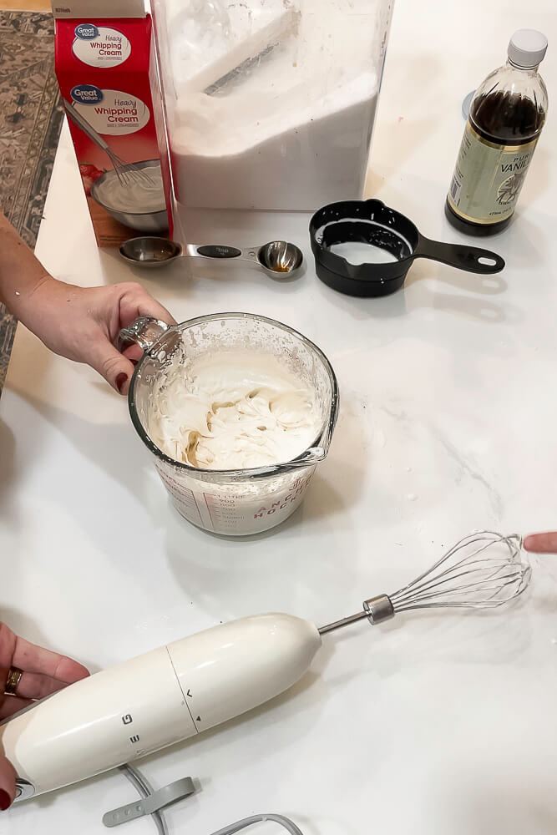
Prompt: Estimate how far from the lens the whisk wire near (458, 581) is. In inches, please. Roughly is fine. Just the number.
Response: 28

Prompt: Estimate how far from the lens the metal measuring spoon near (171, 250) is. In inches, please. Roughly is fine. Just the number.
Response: 34

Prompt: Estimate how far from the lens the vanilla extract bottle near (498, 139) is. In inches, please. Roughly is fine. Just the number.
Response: 31

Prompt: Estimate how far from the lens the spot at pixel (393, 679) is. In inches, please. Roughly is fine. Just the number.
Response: 27

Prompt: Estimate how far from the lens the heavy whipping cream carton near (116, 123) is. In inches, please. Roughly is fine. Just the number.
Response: 30

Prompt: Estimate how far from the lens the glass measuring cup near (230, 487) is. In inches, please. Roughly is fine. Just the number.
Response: 26

